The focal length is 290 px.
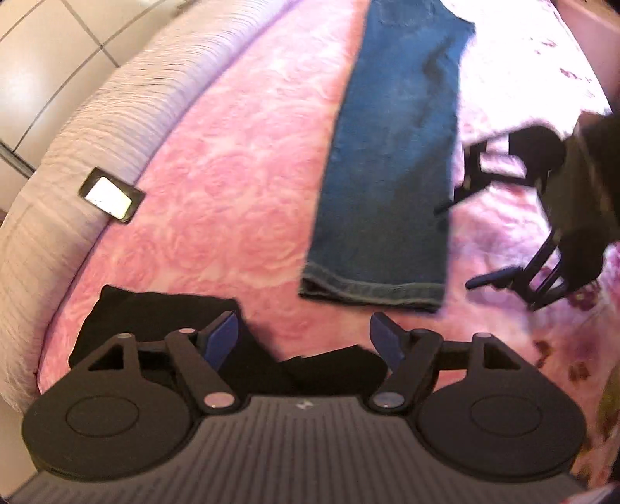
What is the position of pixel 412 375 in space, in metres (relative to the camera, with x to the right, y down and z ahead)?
(0.029, 0.035, 0.070)

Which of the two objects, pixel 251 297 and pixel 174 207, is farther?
pixel 174 207

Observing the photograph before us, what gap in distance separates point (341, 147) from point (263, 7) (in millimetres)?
640

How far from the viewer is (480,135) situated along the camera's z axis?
308mm

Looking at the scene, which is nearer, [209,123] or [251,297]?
[251,297]

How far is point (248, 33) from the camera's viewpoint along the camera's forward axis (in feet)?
2.003

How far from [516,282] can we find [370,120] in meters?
0.283

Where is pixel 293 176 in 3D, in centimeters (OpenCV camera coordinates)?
(-1.8, -9.6, 37.8)

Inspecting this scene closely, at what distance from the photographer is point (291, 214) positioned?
13.93 inches

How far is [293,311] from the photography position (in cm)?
30.1

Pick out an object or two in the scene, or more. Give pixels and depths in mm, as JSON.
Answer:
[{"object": "pink quilted bed", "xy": [233, 194], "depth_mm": 404}]

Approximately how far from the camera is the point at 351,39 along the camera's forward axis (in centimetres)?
49.7

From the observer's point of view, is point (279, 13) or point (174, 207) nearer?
point (174, 207)

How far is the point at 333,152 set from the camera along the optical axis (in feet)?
1.203

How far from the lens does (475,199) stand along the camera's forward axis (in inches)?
10.97

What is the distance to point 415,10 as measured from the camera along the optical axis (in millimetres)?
479

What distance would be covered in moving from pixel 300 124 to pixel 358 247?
23.3cm

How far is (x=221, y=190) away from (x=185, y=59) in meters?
0.380
